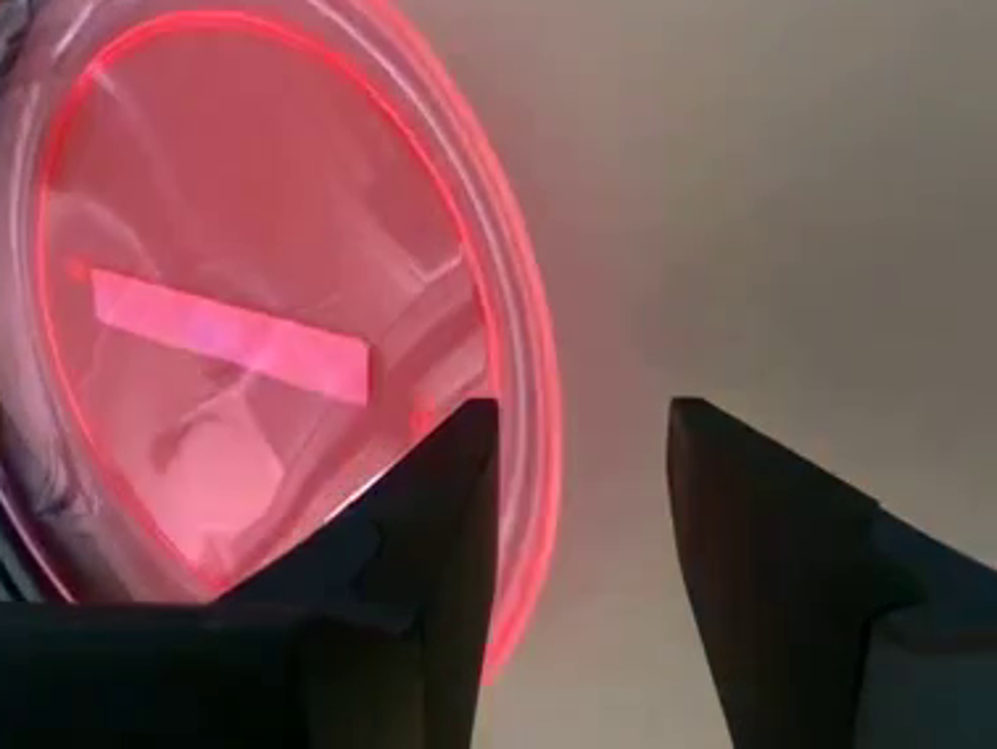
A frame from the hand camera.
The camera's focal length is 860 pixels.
Do you see a small pink plate anywhere? Answer yes or no. Yes
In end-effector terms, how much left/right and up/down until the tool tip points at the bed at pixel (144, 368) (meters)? Bed not visible
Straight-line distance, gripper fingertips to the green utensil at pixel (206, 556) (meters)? Not in this picture
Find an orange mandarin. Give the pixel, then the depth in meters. Can't see any orange mandarin
